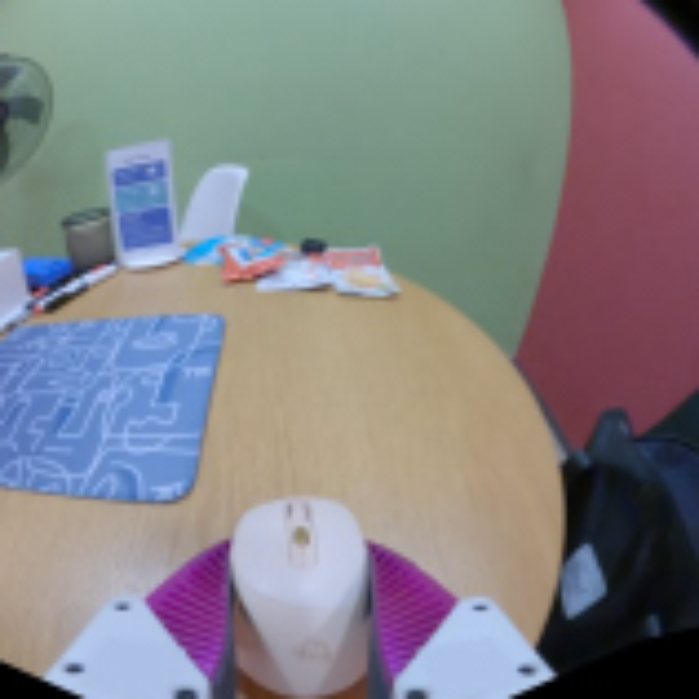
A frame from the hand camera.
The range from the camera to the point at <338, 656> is 11.1 cm.
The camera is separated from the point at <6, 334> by 35.5 cm.
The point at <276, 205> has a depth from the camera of 127.2 cm.
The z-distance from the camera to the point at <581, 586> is 32.0 cm.
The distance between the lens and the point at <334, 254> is 59.8 cm.
